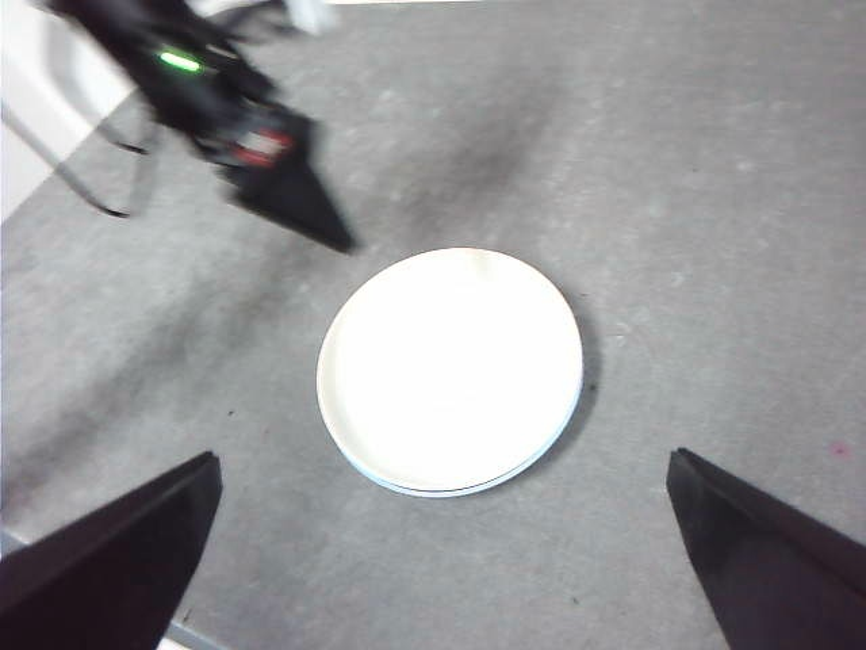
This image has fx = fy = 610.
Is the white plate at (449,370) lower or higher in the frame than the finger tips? higher
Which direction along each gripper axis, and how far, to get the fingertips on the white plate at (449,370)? right by 0.2 in, then down by 5.4 in, then forward by 13.1 in
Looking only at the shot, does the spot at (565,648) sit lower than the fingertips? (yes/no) yes
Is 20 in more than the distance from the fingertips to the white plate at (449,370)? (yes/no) yes
